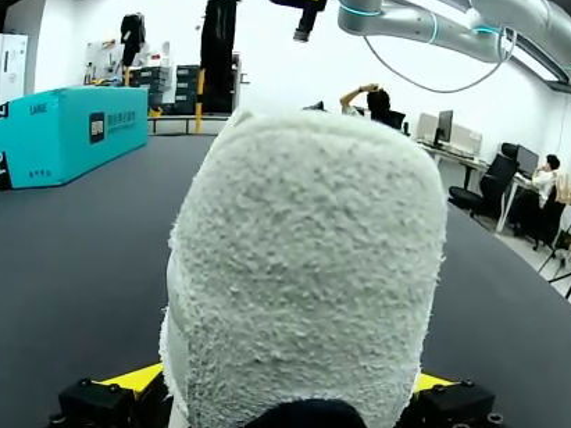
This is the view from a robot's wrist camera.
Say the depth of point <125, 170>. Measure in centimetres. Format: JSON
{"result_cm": 46.3}
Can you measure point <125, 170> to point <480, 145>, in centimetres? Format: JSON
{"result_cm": 415.6}
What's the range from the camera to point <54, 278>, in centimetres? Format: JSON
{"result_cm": 16.7}
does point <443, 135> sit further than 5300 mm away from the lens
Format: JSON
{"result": false}
